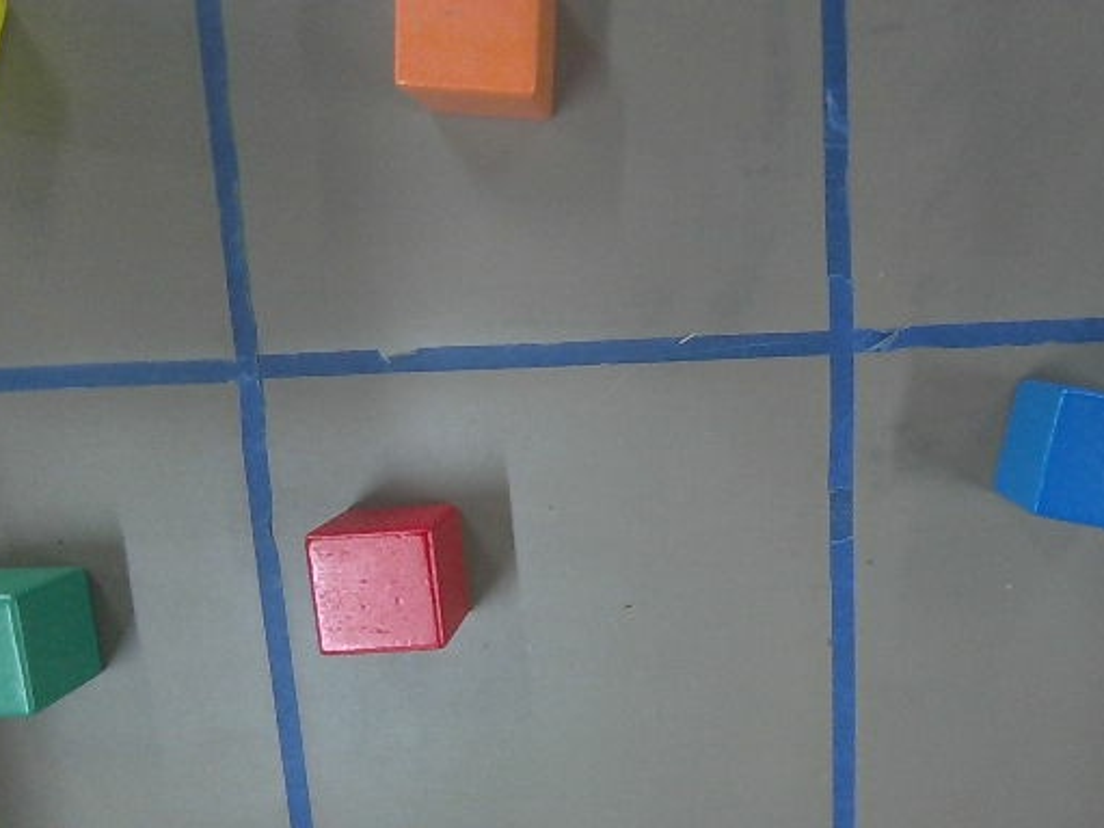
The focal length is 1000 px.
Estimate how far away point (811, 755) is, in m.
0.450
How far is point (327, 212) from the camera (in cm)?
40.3
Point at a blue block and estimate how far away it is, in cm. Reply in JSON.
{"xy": [1089, 459], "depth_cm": 37.4}
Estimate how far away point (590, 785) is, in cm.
45.3
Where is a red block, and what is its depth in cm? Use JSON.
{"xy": [389, 578], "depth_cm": 38.2}
